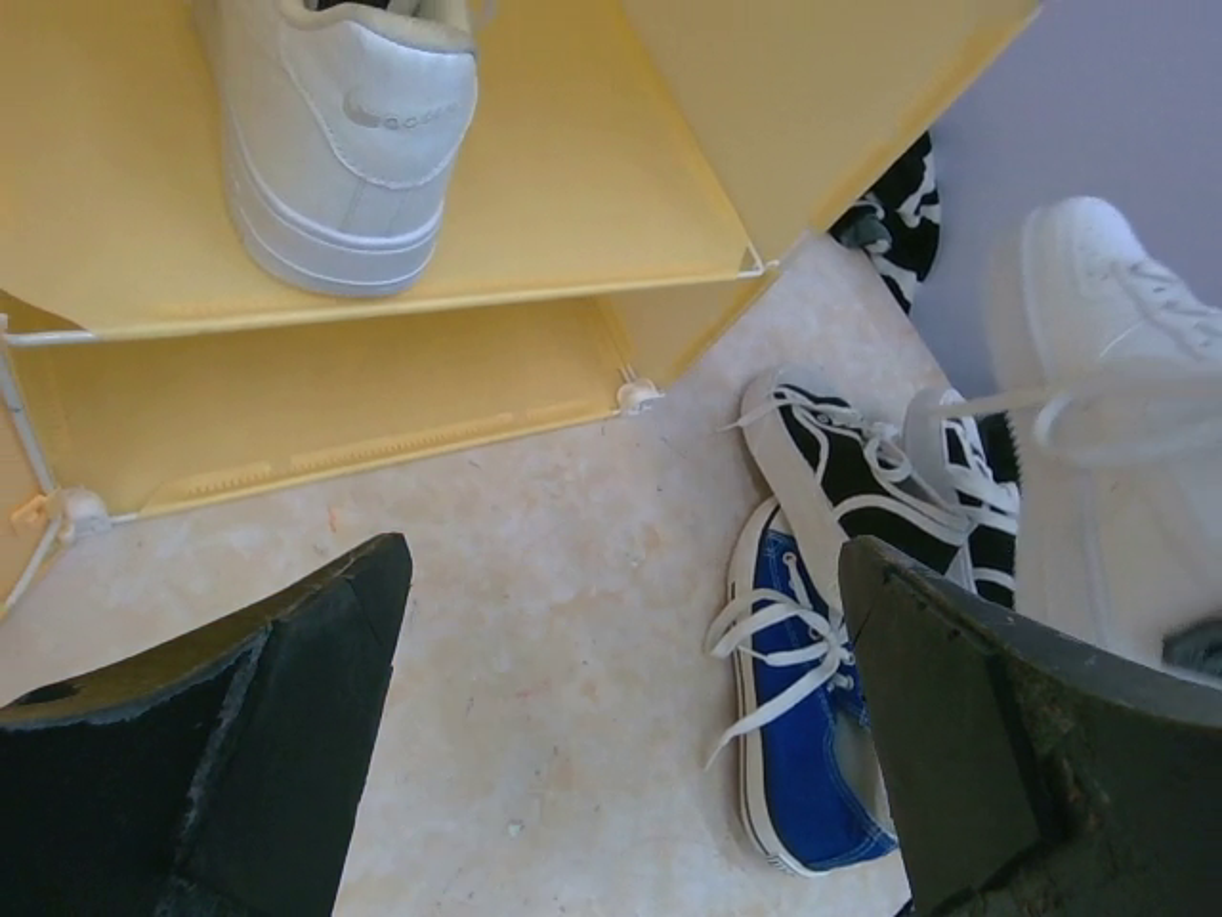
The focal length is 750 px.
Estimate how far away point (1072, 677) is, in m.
0.077
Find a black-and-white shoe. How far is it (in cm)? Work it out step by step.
Pixel: (837, 469)
Opposite edges: (789, 518), (908, 458)
Apparent span = √((908 − 789)² + (518 − 458)²) = 133 px
Real span ≈ 8.5 cm
Distance from the camera = focal length × real span ÷ apparent span = 750 × 8.5 ÷ 133 = 47.9 cm
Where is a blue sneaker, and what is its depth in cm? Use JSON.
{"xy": [816, 816], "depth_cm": 39.4}
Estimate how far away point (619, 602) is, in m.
0.466
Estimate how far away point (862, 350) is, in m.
0.709
